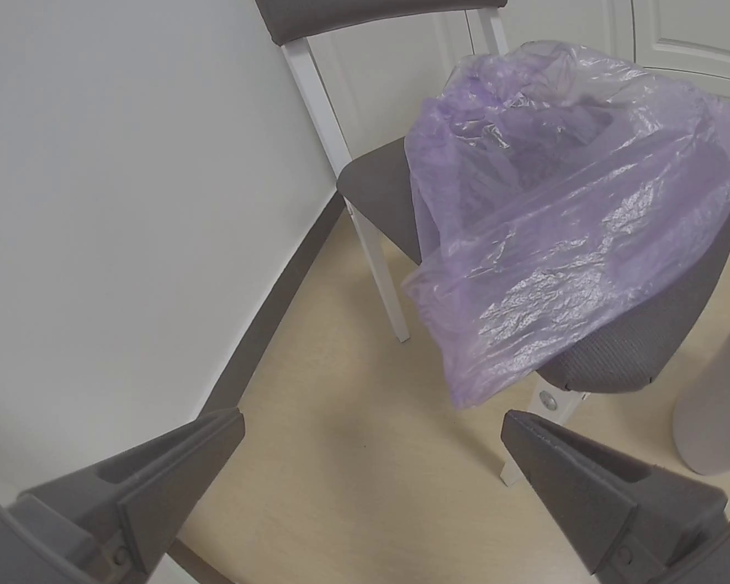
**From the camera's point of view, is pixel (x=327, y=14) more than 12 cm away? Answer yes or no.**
Yes

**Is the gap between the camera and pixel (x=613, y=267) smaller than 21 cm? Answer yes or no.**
Yes

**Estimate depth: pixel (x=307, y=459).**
53 cm

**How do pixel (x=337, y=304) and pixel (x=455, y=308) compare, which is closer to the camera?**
Pixel (x=455, y=308)

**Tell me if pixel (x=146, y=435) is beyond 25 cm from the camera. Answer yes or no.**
Yes

